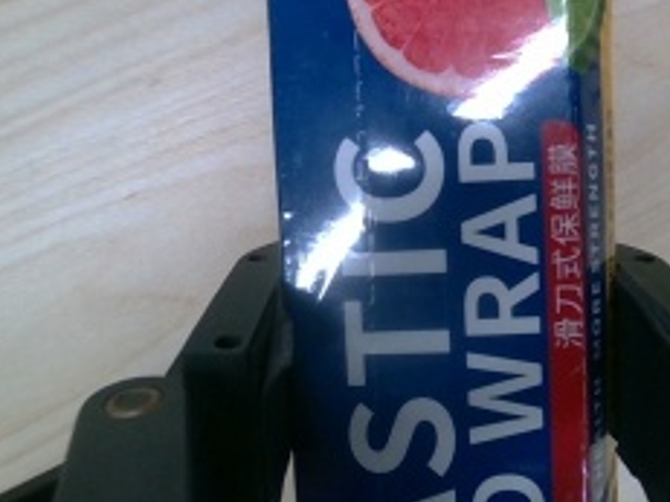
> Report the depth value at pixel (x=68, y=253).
About 0.151 m from the camera.
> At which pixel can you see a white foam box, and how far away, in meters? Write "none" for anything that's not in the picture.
none
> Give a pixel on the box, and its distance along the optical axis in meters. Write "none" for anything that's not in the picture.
(x=445, y=265), 0.082 m
